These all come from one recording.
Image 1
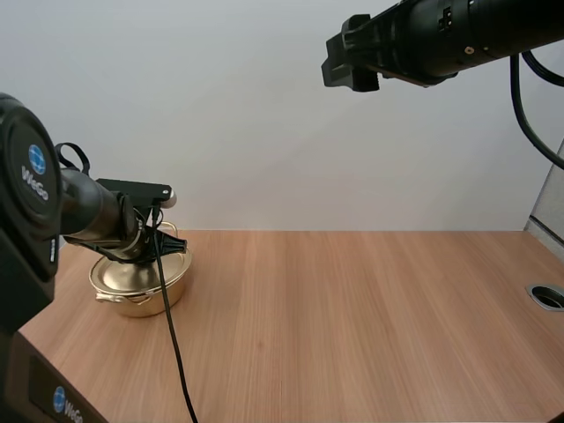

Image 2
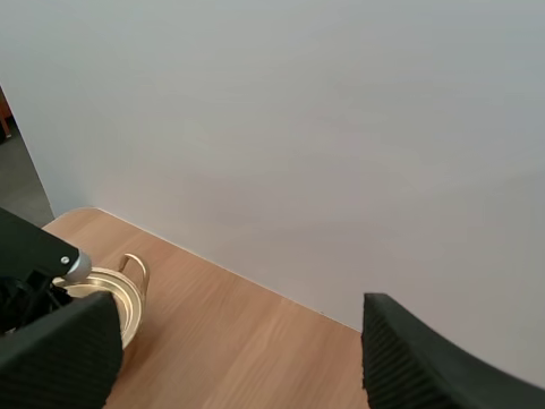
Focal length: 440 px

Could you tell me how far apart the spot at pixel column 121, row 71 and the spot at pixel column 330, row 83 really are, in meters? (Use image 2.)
0.288 m

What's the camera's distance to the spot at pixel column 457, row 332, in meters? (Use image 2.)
0.508 m

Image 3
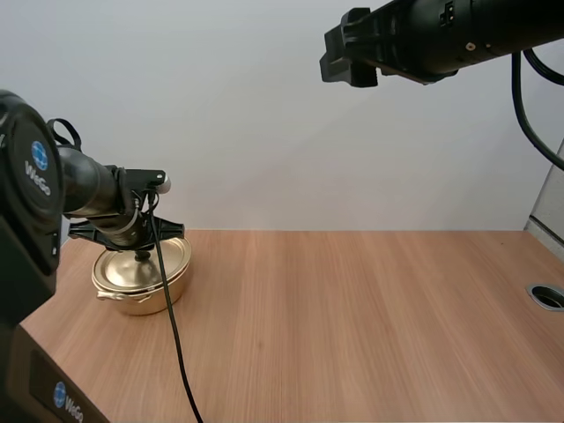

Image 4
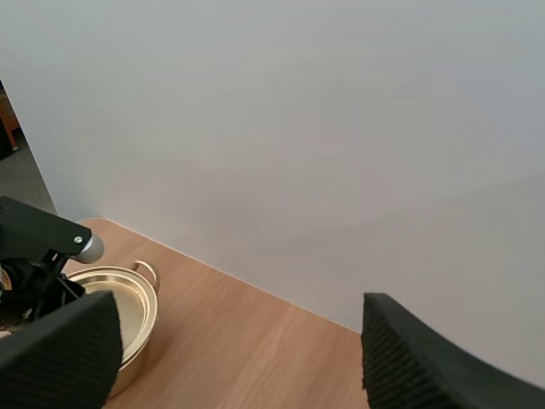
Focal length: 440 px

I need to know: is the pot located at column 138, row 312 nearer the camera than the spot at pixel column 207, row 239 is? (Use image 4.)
yes

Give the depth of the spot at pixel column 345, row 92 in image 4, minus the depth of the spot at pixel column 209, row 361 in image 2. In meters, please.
-0.149 m

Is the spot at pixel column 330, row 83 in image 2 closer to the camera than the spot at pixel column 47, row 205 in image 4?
yes

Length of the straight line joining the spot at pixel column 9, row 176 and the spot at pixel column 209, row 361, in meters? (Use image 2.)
1.977 m

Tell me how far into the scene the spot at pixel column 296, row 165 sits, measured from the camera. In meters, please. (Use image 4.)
0.498 m

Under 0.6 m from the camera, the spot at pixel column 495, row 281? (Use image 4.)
yes

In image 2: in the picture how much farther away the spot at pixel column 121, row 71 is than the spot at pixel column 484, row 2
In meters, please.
0.244 m

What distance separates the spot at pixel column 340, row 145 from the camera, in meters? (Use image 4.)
0.452 m

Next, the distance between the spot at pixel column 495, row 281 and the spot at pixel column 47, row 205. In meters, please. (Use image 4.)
2.028 m

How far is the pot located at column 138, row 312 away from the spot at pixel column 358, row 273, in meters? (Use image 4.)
0.275 m

